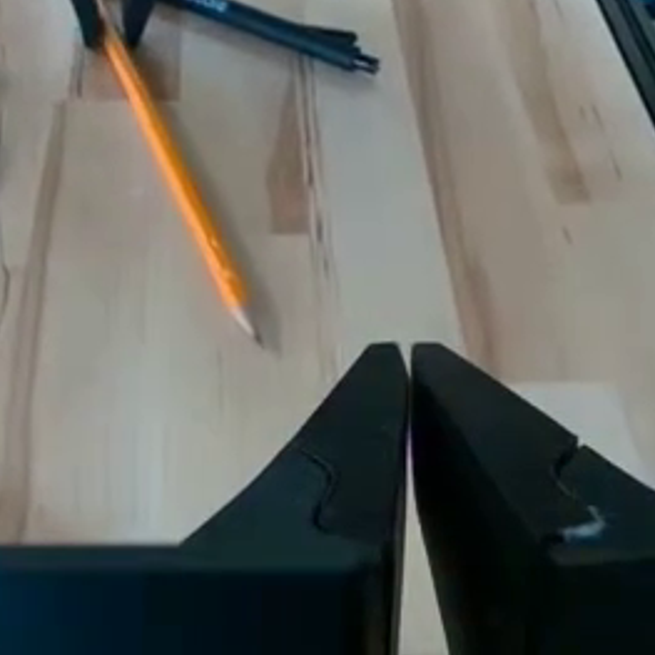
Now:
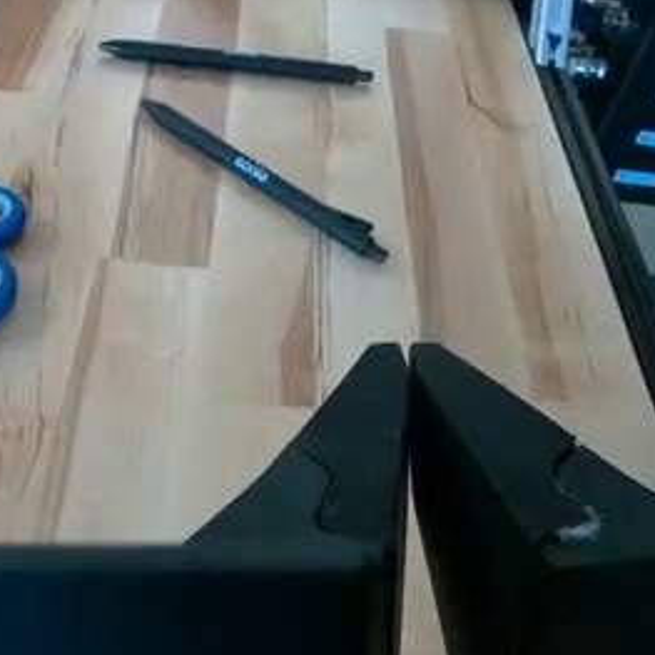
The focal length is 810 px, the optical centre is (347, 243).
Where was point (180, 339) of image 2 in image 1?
[153, 176]
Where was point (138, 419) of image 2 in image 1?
[113, 262]
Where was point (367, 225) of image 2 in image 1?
[351, 36]
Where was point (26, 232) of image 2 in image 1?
out of view
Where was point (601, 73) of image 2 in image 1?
out of view
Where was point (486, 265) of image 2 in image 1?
[490, 69]
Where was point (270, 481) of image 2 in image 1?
on the gripper
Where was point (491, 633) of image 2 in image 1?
on the gripper
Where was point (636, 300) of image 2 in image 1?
out of view
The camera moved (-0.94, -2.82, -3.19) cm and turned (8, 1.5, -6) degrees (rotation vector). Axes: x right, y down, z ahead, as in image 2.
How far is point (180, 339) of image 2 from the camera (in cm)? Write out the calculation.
In image 1: (153, 176)
Lens distortion: small
Corrected for the turn = (153, 176) rotated by (-8, -1.5, 6) degrees = (133, 268)
Shift in y = 268 - 339 = -71 px
Pixels from centre = 268 - 243 = 25 px
Depth = (focal length · move down - pixels from centre · move ahead) / shift = (810 · (-2.82) - 25 · (-3.19)) / (-71) = (-2284.2 - (-79.75)) / (-71) = -2204.45 / (-71) = 31.0 cm
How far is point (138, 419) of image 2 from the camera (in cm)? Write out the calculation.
In image 1: (113, 262)
Lens distortion: small
Corrected for the turn = (113, 262) rotated by (-8, -1.5, 6) degrees = (80, 350)
Shift in y = 350 - 419 = -69 px
Pixels from centre = 350 - 243 = 107 px
Depth = (focal length · move down - pixels from centre · move ahead) / shift = (810 · (-2.82) - 107 · (-3.19)) / (-69) = (-2284.2 - (-341.33)) / (-69) = -1942.87 / (-69) = 28.2 cm
